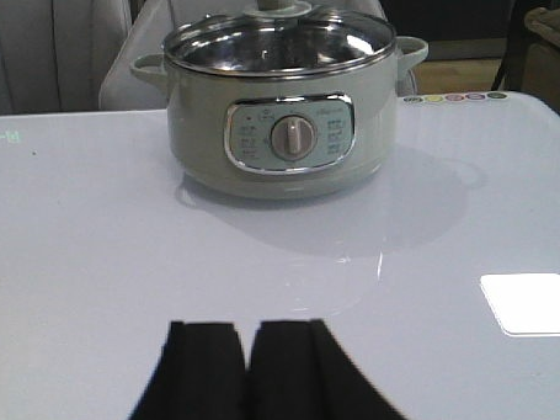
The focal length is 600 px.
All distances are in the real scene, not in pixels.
[INFO] distance between point (150, 317) and point (457, 361): 8.9 inches
[INFO] less depth (point (65, 317) vs point (392, 31)): point (65, 317)
[INFO] point (64, 357) depth value: 17.2 inches
[INFO] point (33, 186) depth from viewpoint: 26.3 inches
[INFO] spatial distance point (64, 357) to point (392, 31): 17.2 inches
